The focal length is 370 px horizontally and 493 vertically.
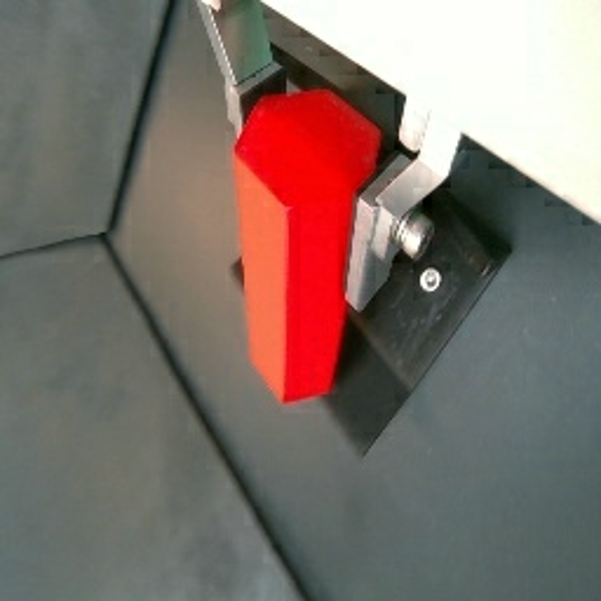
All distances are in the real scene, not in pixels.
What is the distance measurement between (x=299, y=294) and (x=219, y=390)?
195 millimetres

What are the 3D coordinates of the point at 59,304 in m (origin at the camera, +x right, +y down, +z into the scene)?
(-0.233, 0.003, 0.362)

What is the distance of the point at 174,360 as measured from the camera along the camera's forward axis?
34.2cm

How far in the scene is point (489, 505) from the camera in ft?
0.650

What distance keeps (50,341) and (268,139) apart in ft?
1.064

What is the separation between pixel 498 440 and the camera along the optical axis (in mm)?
193

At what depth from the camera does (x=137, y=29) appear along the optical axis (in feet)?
0.983

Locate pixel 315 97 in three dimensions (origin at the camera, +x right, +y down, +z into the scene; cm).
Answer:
(0.8, -5.6, 13.4)

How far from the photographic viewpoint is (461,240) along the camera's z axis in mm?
134

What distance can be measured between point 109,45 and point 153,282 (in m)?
0.156

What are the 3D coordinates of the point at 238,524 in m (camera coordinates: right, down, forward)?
(-0.043, 0.132, 0.286)

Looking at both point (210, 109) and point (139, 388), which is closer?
point (210, 109)

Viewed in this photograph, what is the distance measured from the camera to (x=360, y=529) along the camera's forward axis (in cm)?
24.6

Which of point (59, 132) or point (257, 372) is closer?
point (257, 372)

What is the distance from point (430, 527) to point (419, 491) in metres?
0.017

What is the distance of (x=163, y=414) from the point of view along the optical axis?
319mm

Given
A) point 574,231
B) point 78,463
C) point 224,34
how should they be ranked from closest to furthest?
point 224,34 < point 574,231 < point 78,463

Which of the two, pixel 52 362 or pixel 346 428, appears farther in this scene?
pixel 52 362

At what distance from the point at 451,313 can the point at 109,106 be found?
31.3cm

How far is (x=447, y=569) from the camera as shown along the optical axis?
0.214 m

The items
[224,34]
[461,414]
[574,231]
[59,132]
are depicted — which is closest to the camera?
[224,34]

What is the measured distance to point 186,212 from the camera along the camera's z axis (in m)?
0.315

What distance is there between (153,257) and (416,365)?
25.2cm
